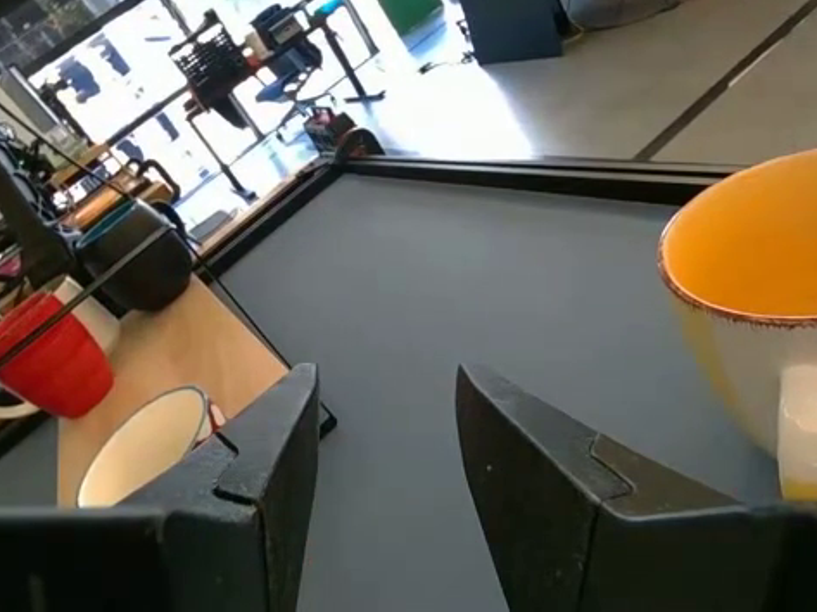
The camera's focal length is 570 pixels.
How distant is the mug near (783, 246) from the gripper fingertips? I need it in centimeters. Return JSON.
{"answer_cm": 19.7}

